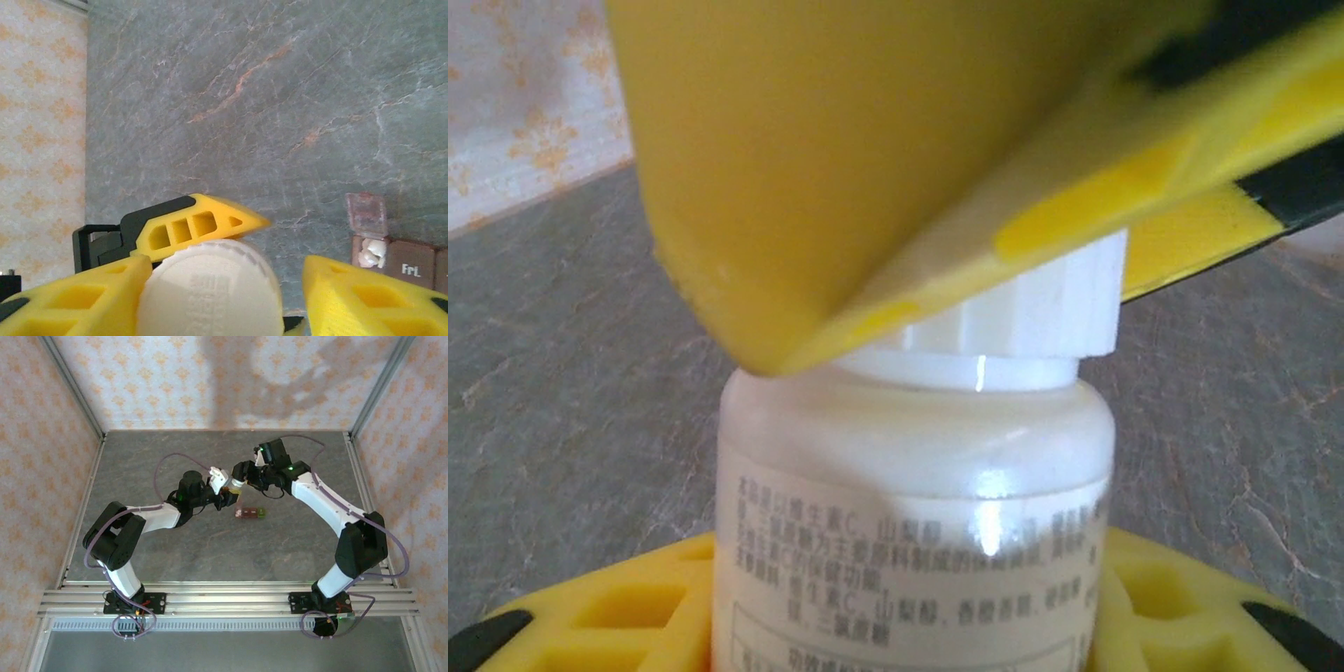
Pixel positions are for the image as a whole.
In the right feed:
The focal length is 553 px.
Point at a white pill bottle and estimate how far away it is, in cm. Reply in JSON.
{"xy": [910, 518], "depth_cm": 5.3}
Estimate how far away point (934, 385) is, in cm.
5.6
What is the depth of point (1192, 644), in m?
0.060
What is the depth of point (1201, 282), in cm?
44.0
